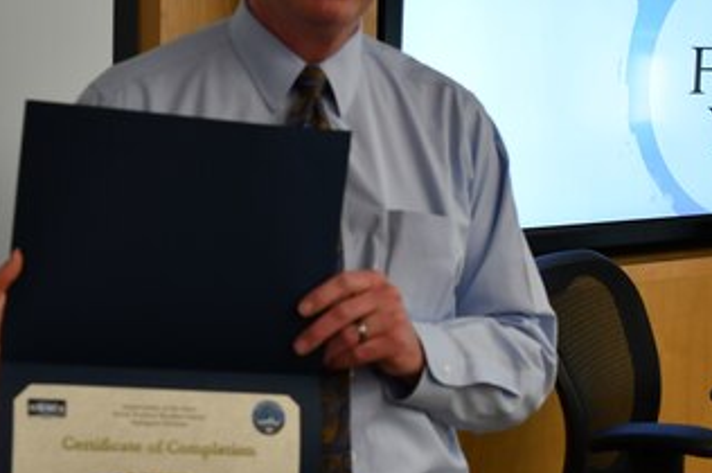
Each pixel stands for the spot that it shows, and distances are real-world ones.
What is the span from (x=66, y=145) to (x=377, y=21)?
69.5 inches

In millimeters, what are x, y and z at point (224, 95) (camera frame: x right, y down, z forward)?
(-151, -161, 1809)

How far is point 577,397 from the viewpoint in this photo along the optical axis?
9.74 feet

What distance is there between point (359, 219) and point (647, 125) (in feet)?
6.93

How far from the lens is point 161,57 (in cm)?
183

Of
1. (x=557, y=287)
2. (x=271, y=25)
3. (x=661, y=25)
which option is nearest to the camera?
(x=271, y=25)

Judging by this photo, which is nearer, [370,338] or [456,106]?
[370,338]

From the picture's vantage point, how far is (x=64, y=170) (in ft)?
4.73

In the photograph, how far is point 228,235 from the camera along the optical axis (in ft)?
4.97

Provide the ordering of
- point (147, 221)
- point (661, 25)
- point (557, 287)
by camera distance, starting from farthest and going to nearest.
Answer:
point (661, 25) → point (557, 287) → point (147, 221)

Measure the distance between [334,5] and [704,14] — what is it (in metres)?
2.35

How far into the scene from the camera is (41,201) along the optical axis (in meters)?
1.44

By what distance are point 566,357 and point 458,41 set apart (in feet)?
2.41

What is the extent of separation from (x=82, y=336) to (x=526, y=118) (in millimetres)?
2177

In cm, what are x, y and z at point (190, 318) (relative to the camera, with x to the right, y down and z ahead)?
(-16, 8, 151)

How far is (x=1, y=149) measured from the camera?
1988mm

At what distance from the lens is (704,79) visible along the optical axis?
3.94m

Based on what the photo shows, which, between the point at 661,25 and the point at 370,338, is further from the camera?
the point at 661,25

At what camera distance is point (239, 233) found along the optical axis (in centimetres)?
152

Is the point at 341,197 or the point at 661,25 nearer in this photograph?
the point at 341,197

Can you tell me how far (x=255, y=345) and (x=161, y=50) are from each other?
0.46m

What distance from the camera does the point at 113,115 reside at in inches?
56.9

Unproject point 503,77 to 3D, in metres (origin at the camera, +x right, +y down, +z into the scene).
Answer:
(0.32, -0.34, 3.45)
